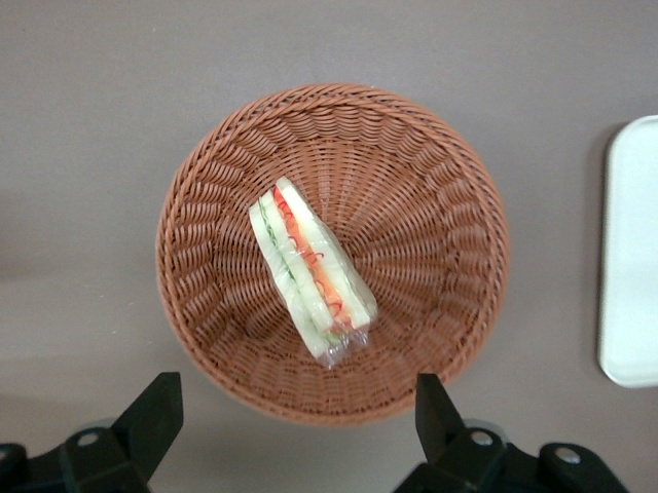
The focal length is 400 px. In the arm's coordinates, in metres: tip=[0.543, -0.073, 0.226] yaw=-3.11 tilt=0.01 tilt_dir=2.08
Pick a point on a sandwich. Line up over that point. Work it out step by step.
Sandwich: pixel (308, 269)
Where the gripper would land: (312, 300)
Offset right in the picture: about -0.003 m
Offset up in the picture: about 0.017 m
Picture right, in the arm's axes = (cos(yaw), sin(yaw)) = (cos(-3.11), sin(-3.11)) = (-1.000, -0.032)
Picture up, in the arm's axes = (-sin(yaw), cos(yaw)) = (0.032, -1.000)
Move = offset right * picture right + offset up * picture up = -0.003 * (-1.000, -0.032) + 0.017 * (0.032, -1.000) = (0.004, -0.017) m
New position = tip + move = (0.543, -0.073) + (0.004, -0.017) = (0.547, -0.090) m
Distance to move = sqrt(0.004^2 + (-0.017)^2) = 0.017 m
Lined up already (within 0.02 m)? 0.017 < 0.02, so yes
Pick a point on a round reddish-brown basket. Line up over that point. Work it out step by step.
Round reddish-brown basket: pixel (432, 185)
Where the gripper would land: (312, 300)
Offset right in the picture: about 0.104 m
Offset up in the picture: about 0.076 m
Picture right, in the arm's axes = (cos(yaw), sin(yaw)) = (cos(-3.11), sin(-3.11)) = (-1.000, -0.032)
Picture up, in the arm's axes = (-sin(yaw), cos(yaw)) = (0.032, -1.000)
Move = offset right * picture right + offset up * picture up = 0.104 * (-1.000, -0.032) + 0.076 * (0.032, -1.000) = (-0.102, -0.079) m
New position = tip + move = (0.543, -0.073) + (-0.102, -0.079) = (0.441, -0.152) m
Distance to move = sqrt((-0.102)^2 + (-0.079)^2) = 0.129 m
Lined up already (within 0.02 m)? 0.129 >= 0.02, so no
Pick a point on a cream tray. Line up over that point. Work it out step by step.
Cream tray: pixel (632, 267)
Where the gripper would land: (312, 300)
Offset right in the picture: about 0.309 m
Offset up in the picture: about -0.006 m (measured parallel to the ground, though from here the point appears above the landing spot)
Picture right, in the arm's axes = (cos(yaw), sin(yaw)) = (cos(-3.11), sin(-3.11)) = (-1.000, -0.032)
Picture up, in the arm's axes = (-sin(yaw), cos(yaw)) = (0.032, -1.000)
Move = offset right * picture right + offset up * picture up = 0.309 * (-1.000, -0.032) + (-0.006) * (0.032, -1.000) = (-0.309, -0.004) m
New position = tip + move = (0.543, -0.073) + (-0.309, -0.004) = (0.234, -0.077) m
Distance to move = sqrt((-0.309)^2 + (-0.004)^2) = 0.309 m
Lined up already (within 0.02 m)? 0.309 >= 0.02, so no
